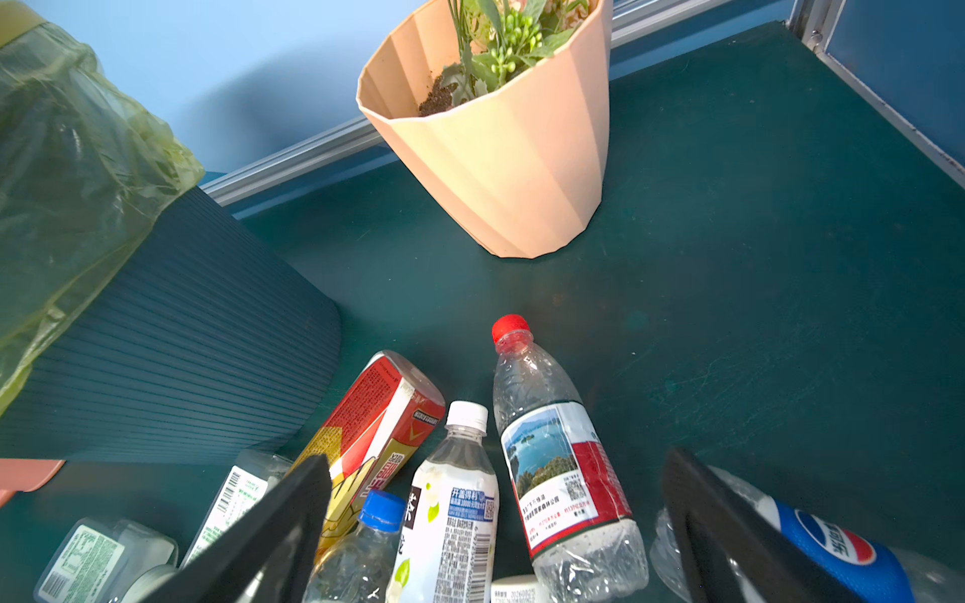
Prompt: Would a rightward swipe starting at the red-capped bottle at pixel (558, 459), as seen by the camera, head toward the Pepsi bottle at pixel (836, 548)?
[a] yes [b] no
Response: [a] yes

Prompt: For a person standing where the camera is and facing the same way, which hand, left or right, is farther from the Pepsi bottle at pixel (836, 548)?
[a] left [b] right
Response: [a] left

